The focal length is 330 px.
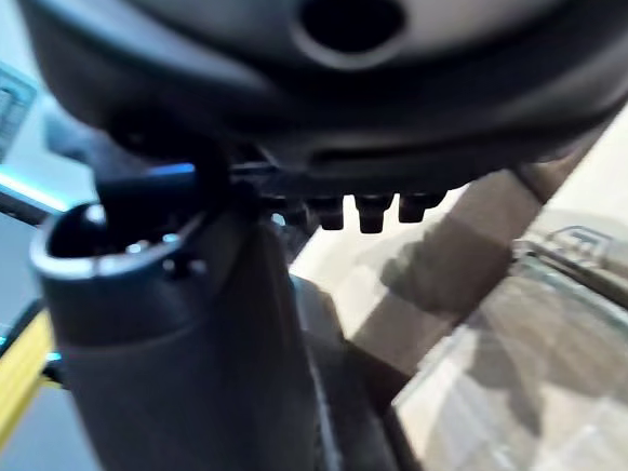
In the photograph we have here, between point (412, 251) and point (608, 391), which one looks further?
point (412, 251)

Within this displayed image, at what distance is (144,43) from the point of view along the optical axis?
4.3 centimetres

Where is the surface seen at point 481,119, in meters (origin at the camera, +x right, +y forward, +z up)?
(0.025, 0.048, 0.017)

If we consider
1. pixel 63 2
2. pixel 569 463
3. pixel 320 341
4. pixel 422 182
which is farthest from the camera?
pixel 320 341

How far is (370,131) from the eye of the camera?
50 millimetres

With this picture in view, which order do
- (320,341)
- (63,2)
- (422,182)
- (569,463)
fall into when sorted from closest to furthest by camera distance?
1. (63,2)
2. (422,182)
3. (569,463)
4. (320,341)

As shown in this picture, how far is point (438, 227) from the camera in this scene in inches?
6.61

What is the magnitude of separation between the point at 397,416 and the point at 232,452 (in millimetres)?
101

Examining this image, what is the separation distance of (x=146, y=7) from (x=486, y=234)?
17.0 centimetres

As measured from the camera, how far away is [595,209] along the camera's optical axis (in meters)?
0.123

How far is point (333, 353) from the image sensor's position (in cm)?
14.8

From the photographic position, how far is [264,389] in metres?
0.064

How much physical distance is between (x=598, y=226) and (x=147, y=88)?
0.479 feet

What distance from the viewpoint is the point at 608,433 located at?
8.4cm

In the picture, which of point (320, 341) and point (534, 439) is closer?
point (534, 439)

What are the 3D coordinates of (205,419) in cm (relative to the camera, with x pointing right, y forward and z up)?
(-1.9, 5.6, -3.2)

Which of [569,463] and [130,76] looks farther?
[569,463]

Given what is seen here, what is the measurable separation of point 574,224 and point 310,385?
11.9 cm

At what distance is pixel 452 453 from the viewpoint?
0.113 metres

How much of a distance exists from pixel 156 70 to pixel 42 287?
0.037 m

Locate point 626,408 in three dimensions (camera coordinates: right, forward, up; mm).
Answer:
(84, 83, -47)

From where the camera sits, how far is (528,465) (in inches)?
3.72

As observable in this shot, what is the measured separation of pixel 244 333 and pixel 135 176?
0.032m
